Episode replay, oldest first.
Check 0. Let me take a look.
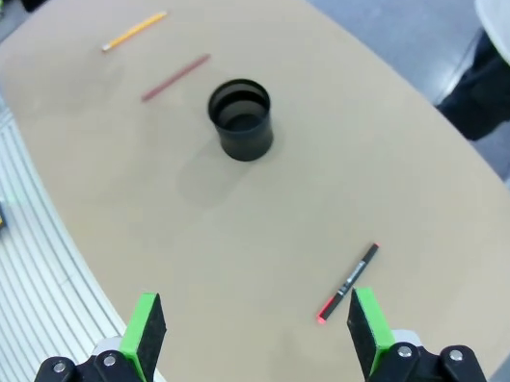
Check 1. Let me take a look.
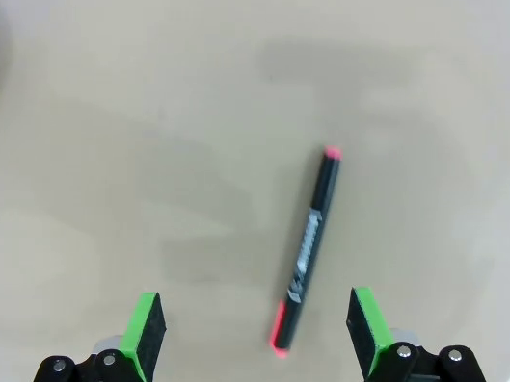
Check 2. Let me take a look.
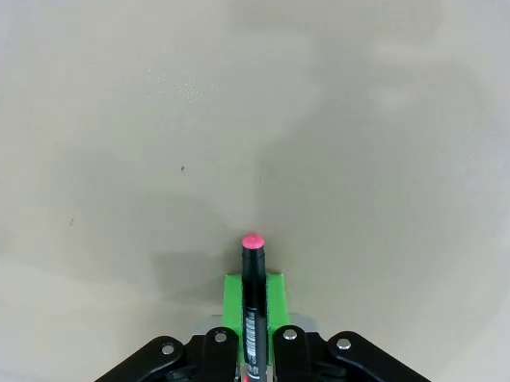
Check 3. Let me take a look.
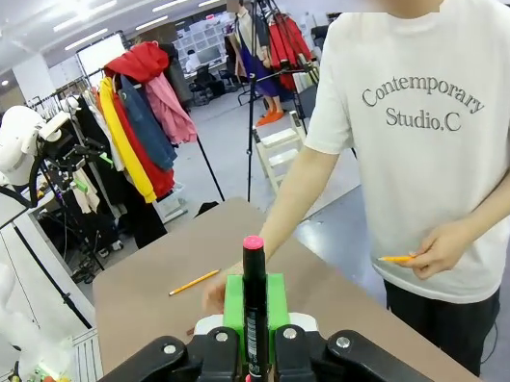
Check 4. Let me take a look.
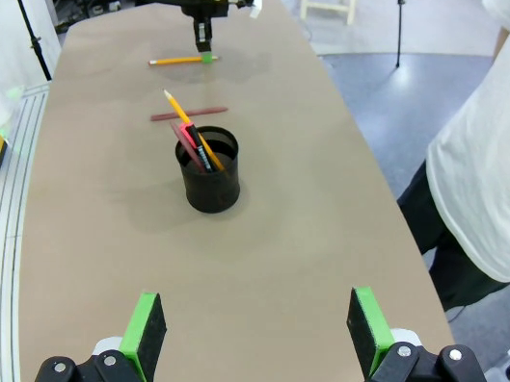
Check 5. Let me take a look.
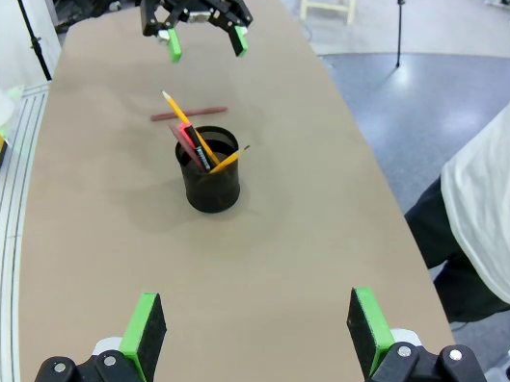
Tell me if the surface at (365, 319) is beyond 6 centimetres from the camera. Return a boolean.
True

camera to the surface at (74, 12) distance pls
263.7 centimetres

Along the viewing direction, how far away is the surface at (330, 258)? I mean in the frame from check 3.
221.6 centimetres

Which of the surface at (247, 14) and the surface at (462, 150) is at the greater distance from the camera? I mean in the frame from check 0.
The surface at (247, 14)

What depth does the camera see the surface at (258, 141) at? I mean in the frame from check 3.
289.3 centimetres

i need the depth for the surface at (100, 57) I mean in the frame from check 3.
578.6 centimetres

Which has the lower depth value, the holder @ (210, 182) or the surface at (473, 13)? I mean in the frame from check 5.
The holder @ (210, 182)

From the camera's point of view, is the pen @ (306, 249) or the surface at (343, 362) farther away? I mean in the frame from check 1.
The surface at (343, 362)

